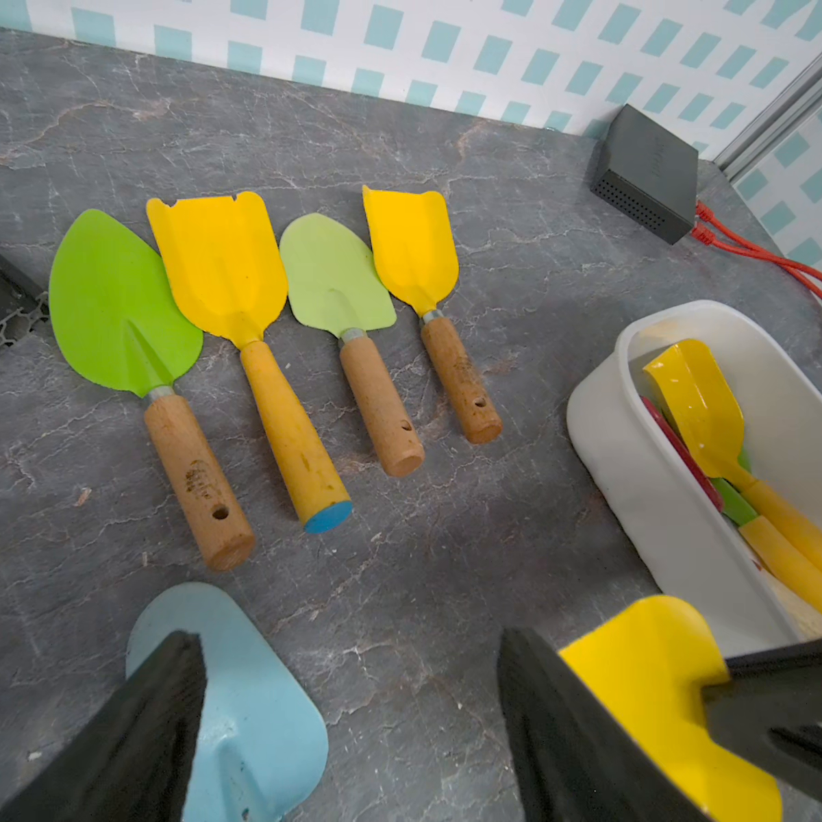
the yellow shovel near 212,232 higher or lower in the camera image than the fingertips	higher
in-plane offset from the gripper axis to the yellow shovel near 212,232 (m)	left by 0.081, then up by 0.045
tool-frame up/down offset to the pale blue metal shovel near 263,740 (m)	down by 0.109
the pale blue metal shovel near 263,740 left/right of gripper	left
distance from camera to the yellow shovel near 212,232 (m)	0.281
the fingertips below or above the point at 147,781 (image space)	above
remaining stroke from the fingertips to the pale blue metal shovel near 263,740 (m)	0.043
